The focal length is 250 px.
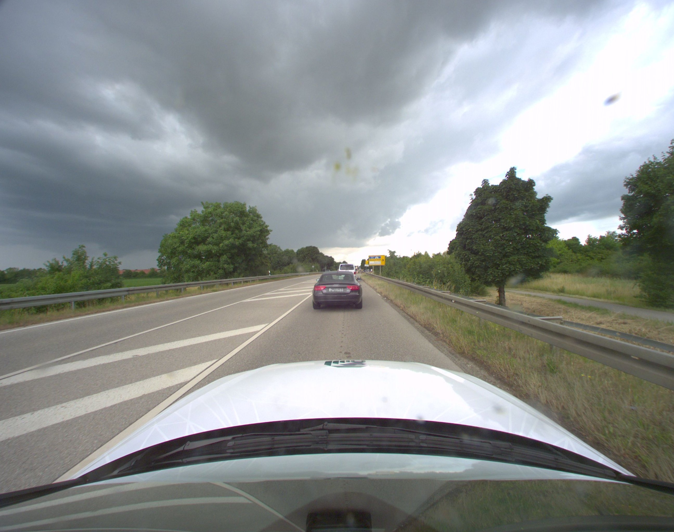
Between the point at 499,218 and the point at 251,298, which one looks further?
the point at 499,218

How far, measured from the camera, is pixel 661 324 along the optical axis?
883 centimetres

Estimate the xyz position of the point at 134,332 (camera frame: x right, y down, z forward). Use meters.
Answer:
(-5.09, 1.64, 6.18)

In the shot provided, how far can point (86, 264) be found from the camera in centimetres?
1213

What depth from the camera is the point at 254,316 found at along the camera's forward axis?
808cm

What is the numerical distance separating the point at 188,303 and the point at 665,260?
2891cm

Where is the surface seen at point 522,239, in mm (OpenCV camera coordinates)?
(9952, -1360, 13902)

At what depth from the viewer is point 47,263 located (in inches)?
480

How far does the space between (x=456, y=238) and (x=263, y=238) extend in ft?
68.7

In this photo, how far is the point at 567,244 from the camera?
54.0 metres

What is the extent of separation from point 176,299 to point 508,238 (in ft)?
59.6

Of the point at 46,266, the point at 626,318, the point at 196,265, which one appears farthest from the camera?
the point at 196,265

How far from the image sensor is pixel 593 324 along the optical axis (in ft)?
36.5

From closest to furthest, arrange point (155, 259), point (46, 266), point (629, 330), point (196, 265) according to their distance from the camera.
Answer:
point (629, 330) < point (46, 266) < point (196, 265) < point (155, 259)

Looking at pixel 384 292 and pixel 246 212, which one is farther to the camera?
pixel 246 212

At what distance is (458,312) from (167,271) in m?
31.4

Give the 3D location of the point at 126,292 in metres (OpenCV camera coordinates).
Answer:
(-9.36, 1.20, 10.95)

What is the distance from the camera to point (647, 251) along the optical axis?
16208mm

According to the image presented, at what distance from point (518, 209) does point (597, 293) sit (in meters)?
17.6

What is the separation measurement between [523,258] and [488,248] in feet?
5.83

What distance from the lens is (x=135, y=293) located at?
37.2ft

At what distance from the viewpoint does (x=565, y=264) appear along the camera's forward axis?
48.8m

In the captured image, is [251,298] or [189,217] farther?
[189,217]
